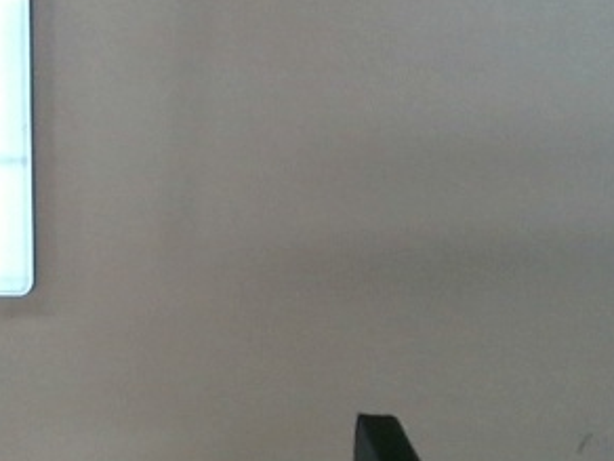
From the camera, how far is point (259,259)?
64.9 cm
depth from camera for point (316,211)
64.9 cm
Is point (238,411) out past 50 cm from the camera? Write 1 for yes and 0 for no.
1
Measure point (259,259) to point (610,203), straight line.
28.0 cm
Find the depth of point (526,361).
70.2 cm
Point (551,43) — depth?
65.4 cm
What's the range from the camera to point (369,3)?
62.4 cm
